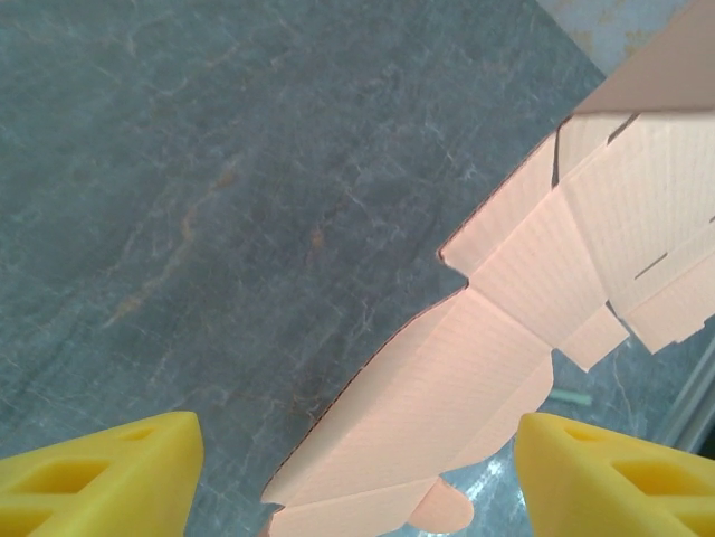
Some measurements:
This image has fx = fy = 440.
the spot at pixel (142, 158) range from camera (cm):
38.2
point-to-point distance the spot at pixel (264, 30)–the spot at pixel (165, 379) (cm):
38.1
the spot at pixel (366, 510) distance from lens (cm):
20.5
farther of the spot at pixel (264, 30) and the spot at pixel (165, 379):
spot at pixel (264, 30)
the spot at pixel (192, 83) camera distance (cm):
42.7
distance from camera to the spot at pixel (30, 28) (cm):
39.4
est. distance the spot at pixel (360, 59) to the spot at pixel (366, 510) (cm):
47.1
